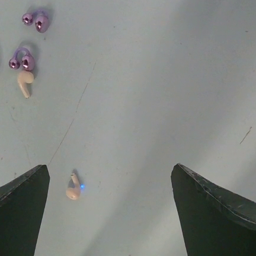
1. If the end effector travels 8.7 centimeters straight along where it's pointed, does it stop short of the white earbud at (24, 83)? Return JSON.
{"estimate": true}
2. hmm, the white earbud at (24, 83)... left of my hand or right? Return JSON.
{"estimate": "left"}
